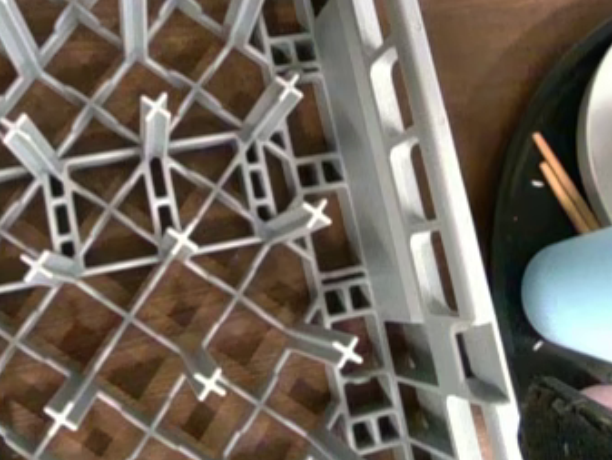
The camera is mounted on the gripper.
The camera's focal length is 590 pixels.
[INFO] farther one between the spot at pixel 416,211 and the spot at pixel 522,77: the spot at pixel 522,77
[INFO] the rack wall at 393,131 distance from viewpoint: 27.2 centimeters
